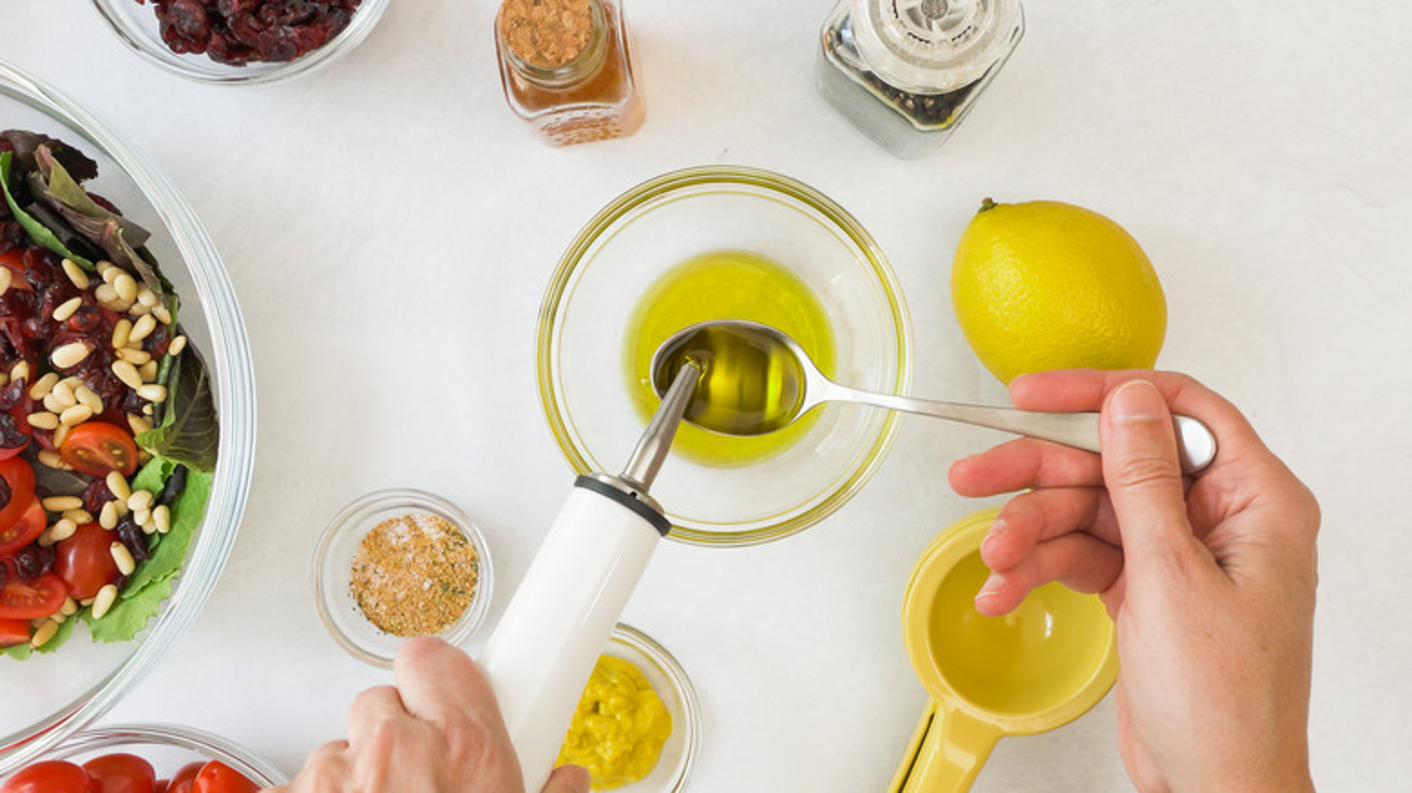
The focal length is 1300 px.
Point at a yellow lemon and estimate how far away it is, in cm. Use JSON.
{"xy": [1056, 290], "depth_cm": 39.7}
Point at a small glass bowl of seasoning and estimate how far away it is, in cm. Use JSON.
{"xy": [400, 574], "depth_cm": 45.3}
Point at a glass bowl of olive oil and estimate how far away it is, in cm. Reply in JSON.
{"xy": [712, 279], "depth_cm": 44.2}
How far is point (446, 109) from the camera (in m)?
0.46
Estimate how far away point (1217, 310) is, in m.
0.46
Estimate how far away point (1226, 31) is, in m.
0.46
